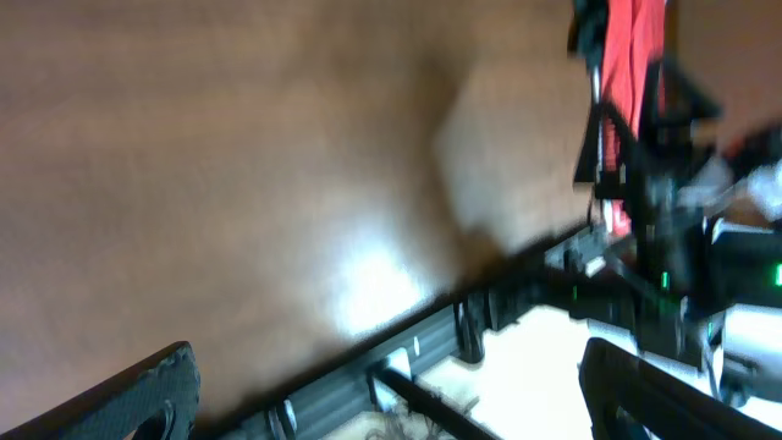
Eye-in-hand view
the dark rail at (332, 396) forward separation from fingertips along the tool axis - 20.6 centimetres.
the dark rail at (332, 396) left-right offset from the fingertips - Left by 5.9 centimetres.
